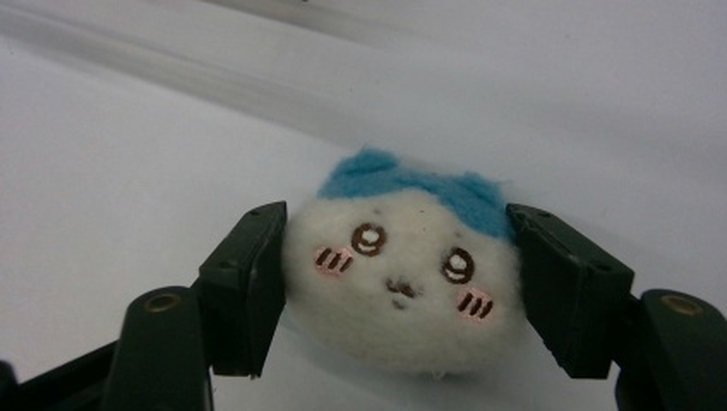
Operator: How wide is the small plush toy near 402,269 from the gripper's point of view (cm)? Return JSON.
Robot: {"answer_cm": 4.8}
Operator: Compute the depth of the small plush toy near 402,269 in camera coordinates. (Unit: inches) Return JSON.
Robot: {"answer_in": 2.8}
